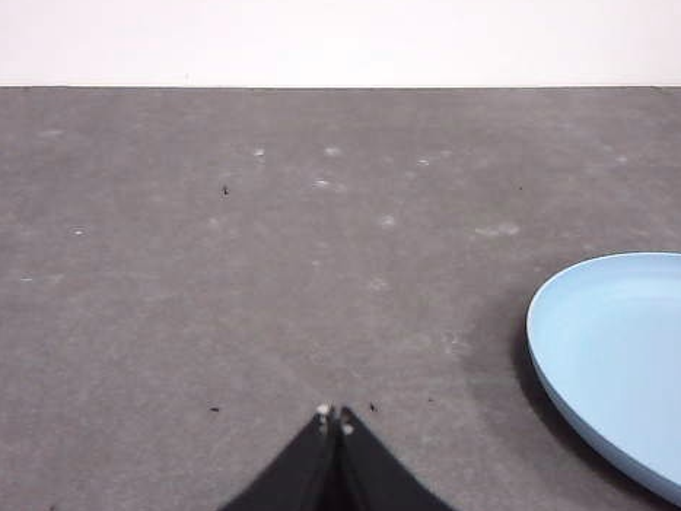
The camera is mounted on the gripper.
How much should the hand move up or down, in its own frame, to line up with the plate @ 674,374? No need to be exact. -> down 8 cm
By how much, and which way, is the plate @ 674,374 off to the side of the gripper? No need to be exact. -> right 17 cm
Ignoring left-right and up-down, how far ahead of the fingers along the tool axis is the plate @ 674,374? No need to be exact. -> 19 cm
